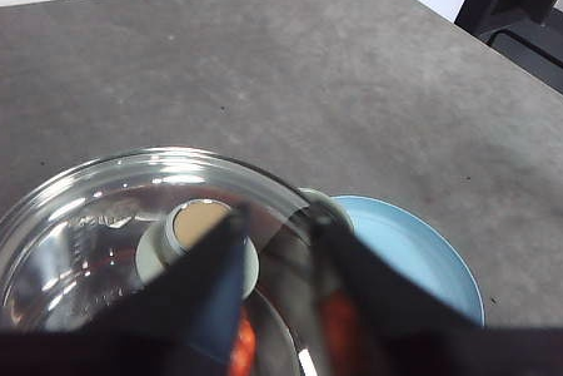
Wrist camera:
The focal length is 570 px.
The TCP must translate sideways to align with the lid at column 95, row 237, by 131 mm left.
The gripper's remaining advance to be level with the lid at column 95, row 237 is 233 mm.
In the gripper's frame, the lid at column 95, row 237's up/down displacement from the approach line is 158 mm down.
